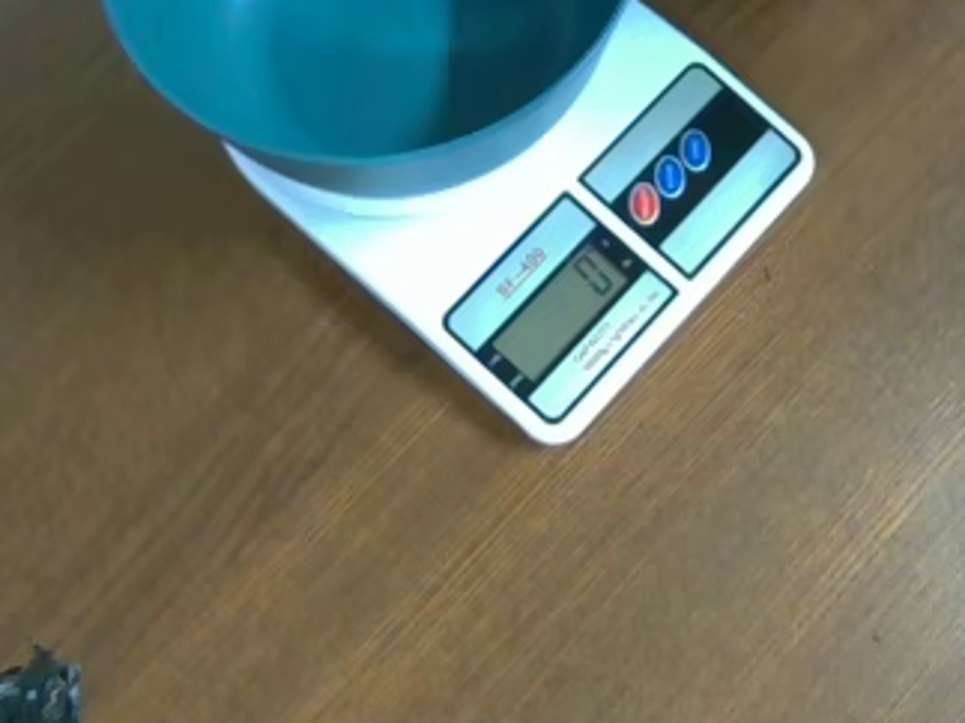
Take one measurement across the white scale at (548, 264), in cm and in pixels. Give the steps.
Actual size ≈ 15.2 cm
Edges: (392, 308), (657, 16)
Size in pixels = √((657 − 392)² + (308 − 16)²) = 394 px
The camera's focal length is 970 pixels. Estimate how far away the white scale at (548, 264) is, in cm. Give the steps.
Depth = focal length × actual size ÷ size in pixels = 970 × 15.2 ÷ 394 = 37.4 cm
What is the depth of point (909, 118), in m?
0.386
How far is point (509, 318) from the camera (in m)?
0.346
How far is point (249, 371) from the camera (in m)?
0.364
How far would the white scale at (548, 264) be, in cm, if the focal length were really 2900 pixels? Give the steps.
Depth = focal length × actual size ÷ size in pixels = 2900 × 15.2 ÷ 394 = 111.9 cm
